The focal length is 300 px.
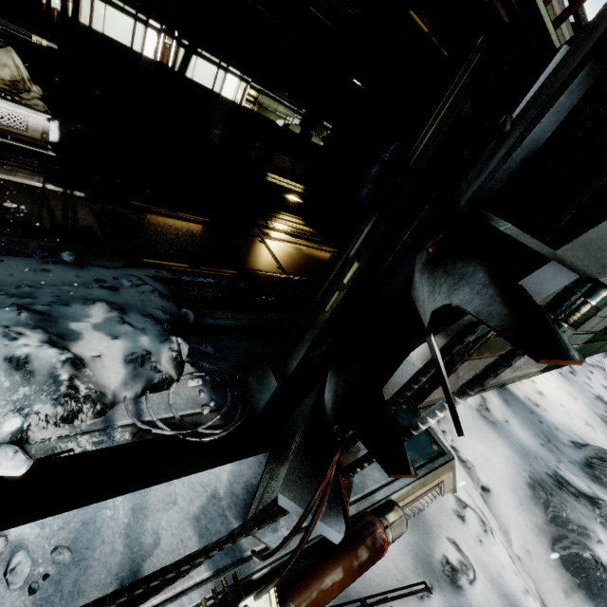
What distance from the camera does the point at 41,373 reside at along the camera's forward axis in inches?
69.1

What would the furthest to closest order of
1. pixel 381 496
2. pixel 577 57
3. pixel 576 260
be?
pixel 381 496 > pixel 577 57 > pixel 576 260

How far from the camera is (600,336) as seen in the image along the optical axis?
306 inches

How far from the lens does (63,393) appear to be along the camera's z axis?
1735 mm

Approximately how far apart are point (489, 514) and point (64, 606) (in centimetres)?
387

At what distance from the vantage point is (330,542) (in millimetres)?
1970

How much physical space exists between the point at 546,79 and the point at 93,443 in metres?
2.72

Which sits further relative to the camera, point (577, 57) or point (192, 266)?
point (192, 266)

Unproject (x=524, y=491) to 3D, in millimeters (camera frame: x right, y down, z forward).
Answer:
(2736, 2336, 3766)

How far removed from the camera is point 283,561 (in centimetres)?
180

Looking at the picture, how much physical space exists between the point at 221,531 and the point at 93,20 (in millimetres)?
8939

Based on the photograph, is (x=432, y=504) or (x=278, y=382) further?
(x=432, y=504)

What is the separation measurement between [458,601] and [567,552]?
2188 mm

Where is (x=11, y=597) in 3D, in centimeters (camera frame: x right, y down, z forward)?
(-120, 121, 125)

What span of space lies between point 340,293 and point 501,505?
11.6 feet

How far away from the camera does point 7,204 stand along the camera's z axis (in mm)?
3674

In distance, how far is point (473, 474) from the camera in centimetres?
364

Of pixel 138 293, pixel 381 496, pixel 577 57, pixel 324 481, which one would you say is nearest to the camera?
pixel 577 57

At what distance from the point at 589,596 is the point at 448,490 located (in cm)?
190

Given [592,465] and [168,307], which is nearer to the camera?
[168,307]

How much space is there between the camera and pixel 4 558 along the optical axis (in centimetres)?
132

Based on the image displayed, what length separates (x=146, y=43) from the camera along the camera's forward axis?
6547mm

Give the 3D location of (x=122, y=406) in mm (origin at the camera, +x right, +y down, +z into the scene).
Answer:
(-1217, 693, 2045)
